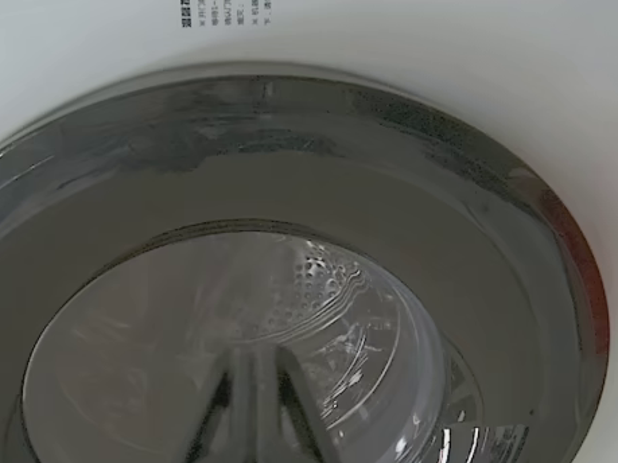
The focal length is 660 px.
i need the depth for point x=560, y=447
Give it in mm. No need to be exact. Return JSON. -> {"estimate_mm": 483}
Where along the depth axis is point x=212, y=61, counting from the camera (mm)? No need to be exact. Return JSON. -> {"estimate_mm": 391}
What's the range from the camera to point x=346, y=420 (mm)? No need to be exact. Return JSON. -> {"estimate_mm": 523}
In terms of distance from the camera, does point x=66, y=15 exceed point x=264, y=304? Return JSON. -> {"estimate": false}
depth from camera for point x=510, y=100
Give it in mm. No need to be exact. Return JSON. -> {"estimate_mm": 431}
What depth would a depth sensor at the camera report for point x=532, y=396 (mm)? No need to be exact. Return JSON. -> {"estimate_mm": 468}
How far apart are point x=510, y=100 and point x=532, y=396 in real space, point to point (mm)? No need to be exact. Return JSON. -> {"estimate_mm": 201}
